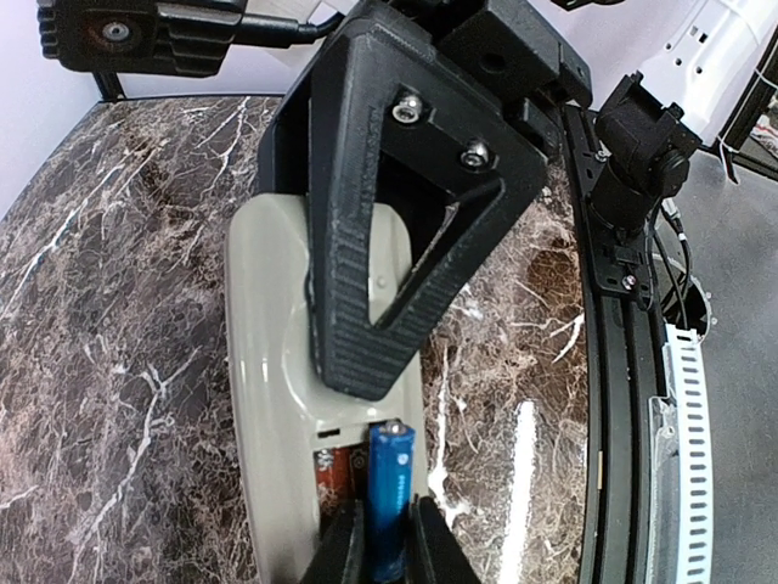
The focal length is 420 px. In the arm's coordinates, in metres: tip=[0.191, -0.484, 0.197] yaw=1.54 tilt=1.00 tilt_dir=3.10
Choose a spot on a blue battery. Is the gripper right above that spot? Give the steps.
Blue battery: pixel (390, 473)
Going straight down, the gripper lands at: (381, 528)
Gap right in the image ≈ 0.000 m
Gap up in the image ≈ 0.008 m
Image right, in the arm's axes = (cos(yaw), sin(yaw)) = (cos(1.54), sin(1.54)) = (0.031, 1.000)
Image up, in the arm's axes = (-sin(yaw), cos(yaw)) = (-1.000, 0.031)
Move = gap right · image right + gap up · image up = 0.000 · (0.031, 1.000) + 0.008 · (-1.000, 0.031) = (-0.008, 0.000) m
New position = tip + move = (0.191, -0.484) + (-0.008, 0.000) = (0.183, -0.484) m
Distance to move = √((-0.008)² + 0.000²) = 0.008 m
Lined up (within 0.02 m)? 0.008 < 0.02, so yes
